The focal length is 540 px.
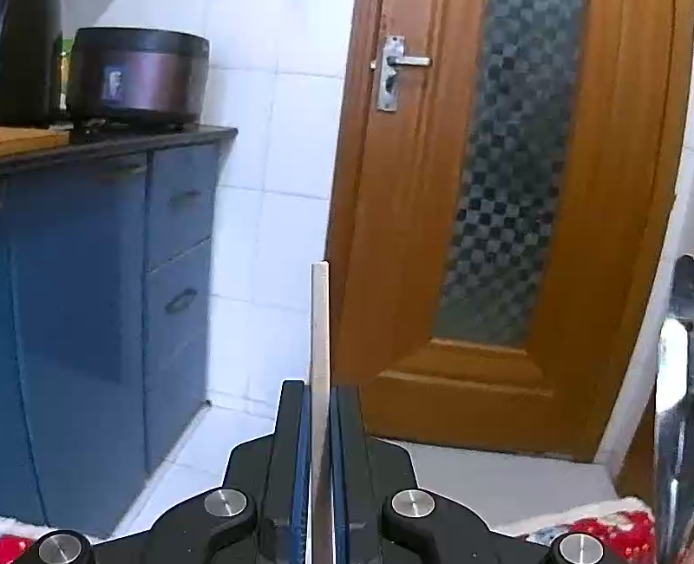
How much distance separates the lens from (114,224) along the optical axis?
828 millimetres

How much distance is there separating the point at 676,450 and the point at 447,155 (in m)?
1.14

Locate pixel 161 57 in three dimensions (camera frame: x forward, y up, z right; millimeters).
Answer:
(965, 449, -371)

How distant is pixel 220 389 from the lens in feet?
4.95

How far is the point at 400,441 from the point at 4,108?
126.9cm

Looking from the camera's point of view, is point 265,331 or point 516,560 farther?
point 265,331

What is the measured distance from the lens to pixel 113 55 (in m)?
0.93

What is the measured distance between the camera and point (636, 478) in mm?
1213

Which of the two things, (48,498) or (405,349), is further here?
(405,349)

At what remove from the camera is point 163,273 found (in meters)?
1.08

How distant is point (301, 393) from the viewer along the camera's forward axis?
0.361ft

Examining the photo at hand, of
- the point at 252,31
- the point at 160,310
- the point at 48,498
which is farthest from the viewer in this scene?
the point at 252,31

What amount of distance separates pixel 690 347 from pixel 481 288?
118.9 cm

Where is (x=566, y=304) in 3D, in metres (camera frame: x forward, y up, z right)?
(1.310, -0.061, 0.570)

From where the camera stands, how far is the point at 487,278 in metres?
1.32

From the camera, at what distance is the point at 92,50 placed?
0.94 meters

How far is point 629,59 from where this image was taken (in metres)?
1.11

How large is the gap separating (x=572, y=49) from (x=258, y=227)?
2.981 feet

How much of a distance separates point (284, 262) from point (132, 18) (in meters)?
0.77

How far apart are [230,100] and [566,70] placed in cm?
83.4

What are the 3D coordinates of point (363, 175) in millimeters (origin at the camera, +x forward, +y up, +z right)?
(1258, 252, 39)

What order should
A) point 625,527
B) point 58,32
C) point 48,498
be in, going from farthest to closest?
point 58,32, point 48,498, point 625,527

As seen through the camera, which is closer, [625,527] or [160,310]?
[625,527]
